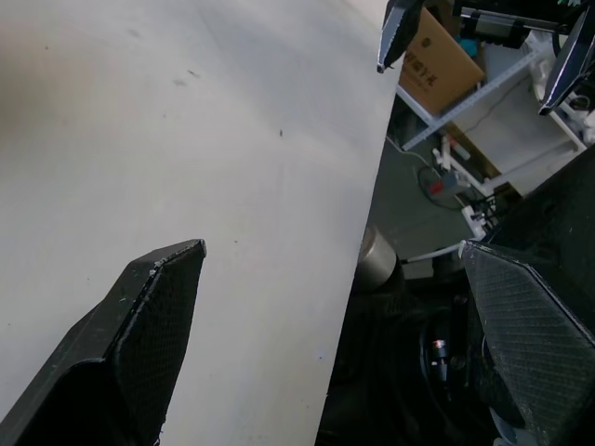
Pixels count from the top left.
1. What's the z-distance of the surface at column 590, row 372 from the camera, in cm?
5.7 centimeters.
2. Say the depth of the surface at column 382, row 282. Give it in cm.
39.0 centimeters.
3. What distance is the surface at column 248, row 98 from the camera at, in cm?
22.4 centimeters.
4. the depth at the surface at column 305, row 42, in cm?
29.1 centimeters.
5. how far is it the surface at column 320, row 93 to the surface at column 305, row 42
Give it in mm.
52 millimeters.
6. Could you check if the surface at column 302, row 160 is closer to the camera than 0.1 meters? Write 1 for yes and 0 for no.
0
